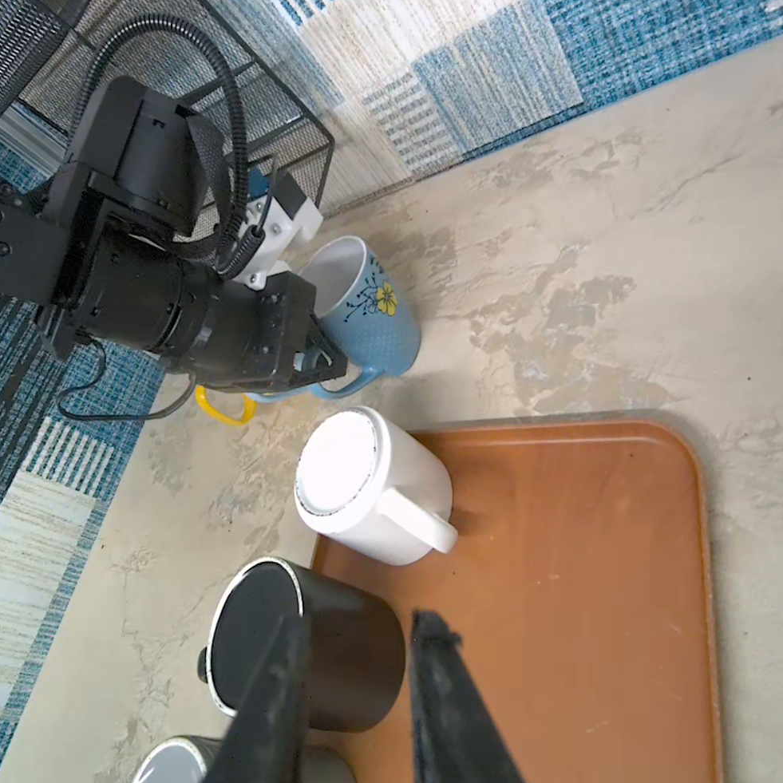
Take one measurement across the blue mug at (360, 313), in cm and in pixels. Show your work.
Actual span ≈ 11.7 cm
Opposite edges: (352, 236), (368, 384)
Span in the image = √((368 − 352)² + (384 − 236)²) = 149 px
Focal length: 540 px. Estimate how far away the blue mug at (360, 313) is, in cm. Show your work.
Distance = focal length × actual span / span in the image = 540 × 11.7 / 149 = 42.4 cm
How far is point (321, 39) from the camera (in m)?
0.533
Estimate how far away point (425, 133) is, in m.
0.587
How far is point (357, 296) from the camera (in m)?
0.409
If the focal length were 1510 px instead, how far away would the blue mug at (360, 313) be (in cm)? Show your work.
Distance = focal length × actual span / span in the image = 1510 × 11.7 / 149 = 118.6 cm
